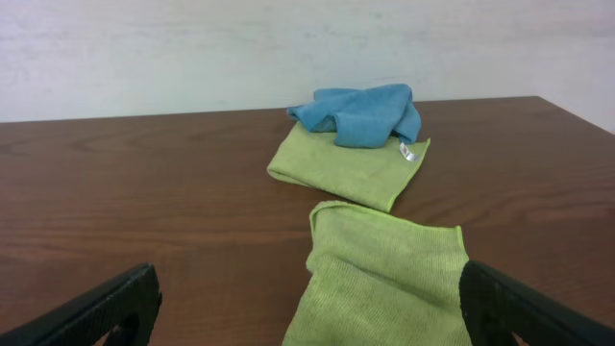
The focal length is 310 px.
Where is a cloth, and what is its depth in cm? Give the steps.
Location: (363, 114)
Endpoints: (299, 121), (418, 113)
Span in pixels = √((418 - 299)² + (121 - 113)²) = 119 px
True span ≈ 19.3 cm
Depth = focal length × true span / span in pixels = 310 × 19.3 / 119 = 50.3 cm
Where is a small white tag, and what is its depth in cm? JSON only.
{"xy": [410, 157], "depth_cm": 44.1}
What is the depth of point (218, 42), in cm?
55.3
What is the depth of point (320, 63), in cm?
58.3
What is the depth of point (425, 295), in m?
0.250
